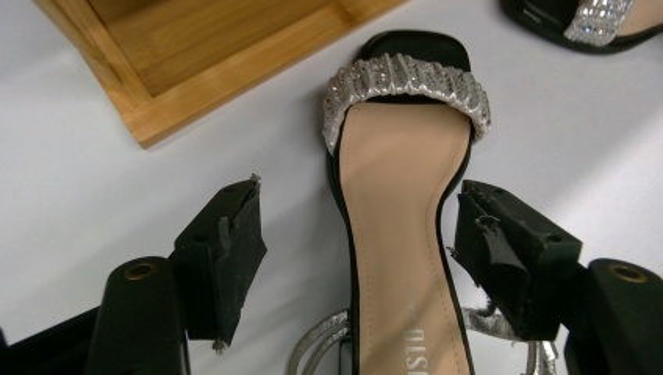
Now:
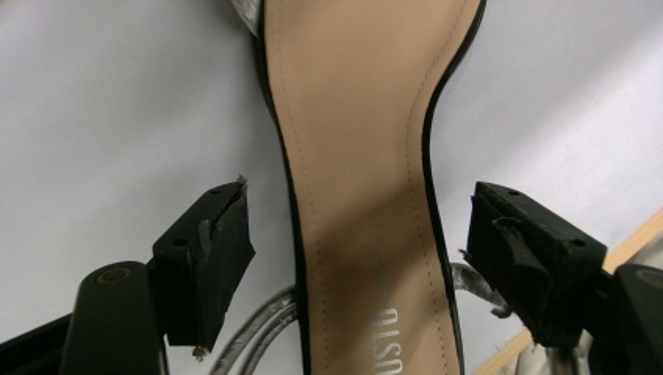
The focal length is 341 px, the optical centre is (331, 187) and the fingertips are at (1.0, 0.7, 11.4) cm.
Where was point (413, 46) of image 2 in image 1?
[430, 168]
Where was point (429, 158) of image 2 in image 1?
[444, 235]
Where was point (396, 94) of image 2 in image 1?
[420, 194]
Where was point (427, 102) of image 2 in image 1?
[439, 199]
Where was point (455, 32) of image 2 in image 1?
[455, 160]
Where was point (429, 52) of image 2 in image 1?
[438, 170]
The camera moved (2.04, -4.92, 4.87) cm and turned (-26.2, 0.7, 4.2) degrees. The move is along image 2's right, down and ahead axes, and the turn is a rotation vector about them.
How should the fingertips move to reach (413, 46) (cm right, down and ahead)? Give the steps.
In image 1: (430, 168)
Lens distortion: small
With the camera's turn undone = (430, 168) rotated by (26.2, -0.7, -4.2) degrees = (432, -13)
Disparity in y = -13 - 46 = -59 px
Pixels from centre = -13 - 187 = -200 px
Depth = (focal length * move down - pixels from centre * move ahead) / disparity = (341 * (-4.92) - (-200) * 4.87) / (-59) = (-1677.72 - (-974)) / (-59) = -703.72 / (-59) = 11.9 cm
Right of the camera = (x - centre x) * depth / focal length = (413 - 331) * 11.9 / 341 = 2.9 cm
Down from the camera = (y - centre y) * depth / focal length = (46 - 187) * 11.9 / 341 = -4.9 cm
From the fingertips = (right, down, depth) - fingertips = (2.9, -4.9, 11.9) - (1.0, 0.7, 11.4) = (1.9, -5.6, 0.5) cm
Would the fingertips close on that exact spot? no
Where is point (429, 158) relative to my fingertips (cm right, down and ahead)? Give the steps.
In image 1: (444, 235)
Lens distortion: small
With the camera's turn undone = (444, 235) rotated by (26.2, -0.7, -4.2) degrees = (442, 66)
Disparity in y = 66 - 158 = -92 px
Pixels from centre = 66 - 187 = -121 px
Depth = (focal length * move down - pixels from centre * move ahead) / disparity = (341 * (-4.92) - (-121) * 4.87) / (-92) = (-1677.72 - (-589.27)) / (-92) = -1088.45 / (-92) = 11.8 cm
Right of the camera = (x - centre x) * depth / focal length = (429 - 331) * 11.8 / 341 = 3.4 cm
Down from the camera = (y - centre y) * depth / focal length = (158 - 187) * 11.8 / 341 = -1.0 cm
From the fingertips = (right, down, depth) - fingertips = (3.4, -1.0, 11.8) - (1.0, 0.7, 11.4) = (2.4, -1.7, 0.4) cm
Would the fingertips close on that exact spot? maybe
